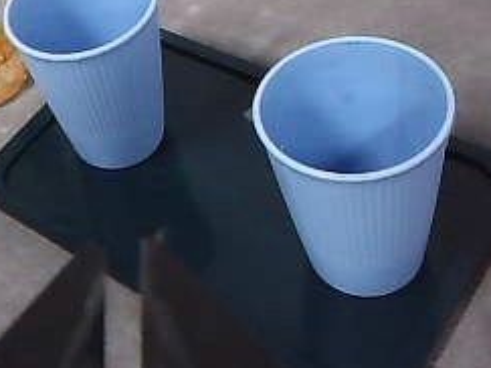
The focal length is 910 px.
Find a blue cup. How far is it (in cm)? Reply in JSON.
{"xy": [352, 112], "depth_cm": 44.1}
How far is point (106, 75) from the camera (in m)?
0.465
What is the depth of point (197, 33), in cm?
60.2
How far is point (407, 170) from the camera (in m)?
0.362
